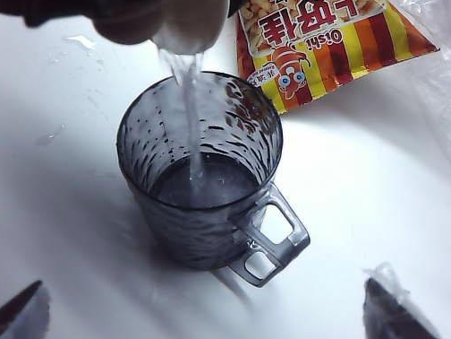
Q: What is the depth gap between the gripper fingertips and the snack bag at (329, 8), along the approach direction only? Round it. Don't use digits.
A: Twenty-four centimetres.
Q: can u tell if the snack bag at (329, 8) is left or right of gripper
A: Right.
